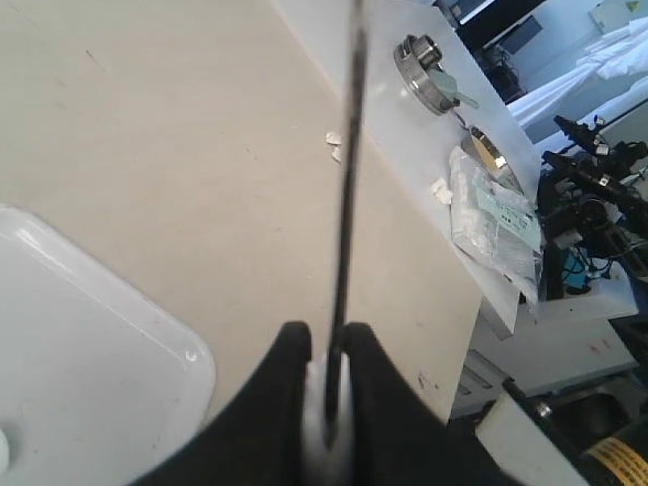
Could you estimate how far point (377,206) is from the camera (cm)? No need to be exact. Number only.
80
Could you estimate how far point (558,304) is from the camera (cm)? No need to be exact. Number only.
167
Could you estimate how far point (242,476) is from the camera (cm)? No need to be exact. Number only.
6
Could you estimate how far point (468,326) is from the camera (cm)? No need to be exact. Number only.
81
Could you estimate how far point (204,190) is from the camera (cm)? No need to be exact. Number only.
52
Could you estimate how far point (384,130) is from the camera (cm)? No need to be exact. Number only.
98
